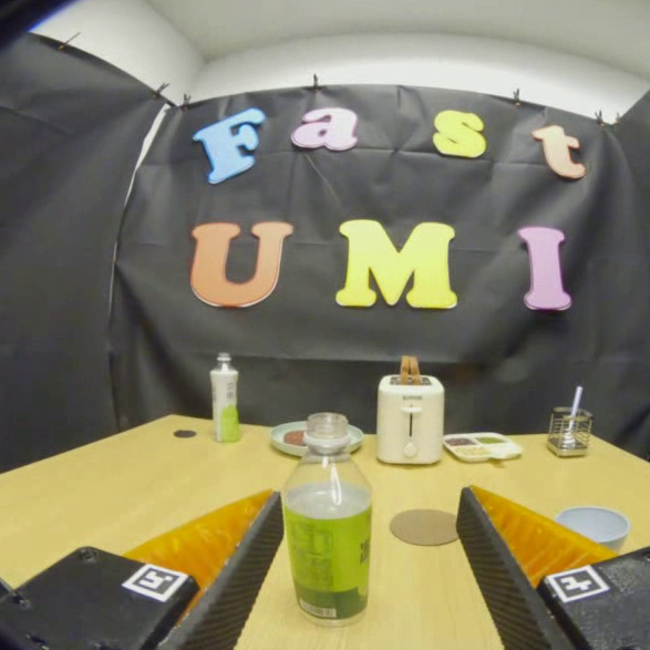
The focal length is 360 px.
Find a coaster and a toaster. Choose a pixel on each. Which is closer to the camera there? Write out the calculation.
Coaster: at (424, 527), depth ~ 37.4 cm
Toaster: at (409, 403), depth ~ 61.1 cm
Depths: 37.4 < 61.1
Closer: coaster
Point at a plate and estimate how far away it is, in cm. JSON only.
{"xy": [281, 431], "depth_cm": 74.9}
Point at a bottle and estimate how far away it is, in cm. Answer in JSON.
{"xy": [326, 488], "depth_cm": 18.5}
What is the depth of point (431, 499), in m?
0.46
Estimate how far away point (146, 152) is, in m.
0.87
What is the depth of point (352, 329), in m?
0.93
